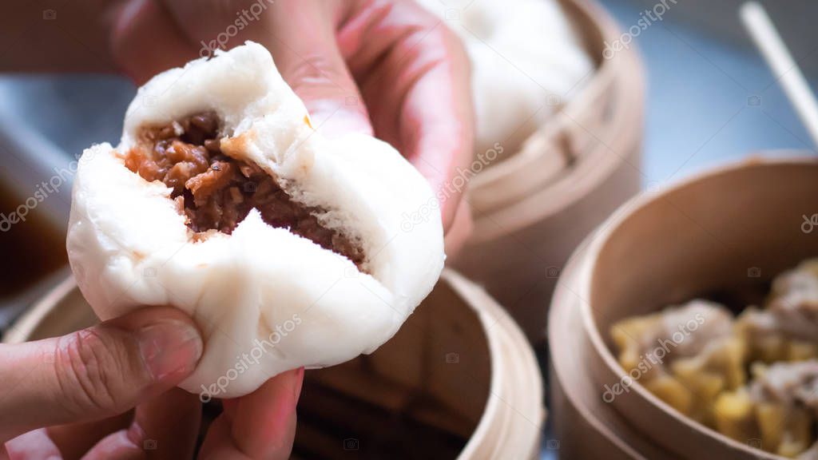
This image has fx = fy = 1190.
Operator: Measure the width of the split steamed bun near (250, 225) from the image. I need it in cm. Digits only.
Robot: 8.2
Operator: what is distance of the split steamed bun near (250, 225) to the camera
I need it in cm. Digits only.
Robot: 25.2
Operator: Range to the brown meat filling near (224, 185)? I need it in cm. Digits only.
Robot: 27.1
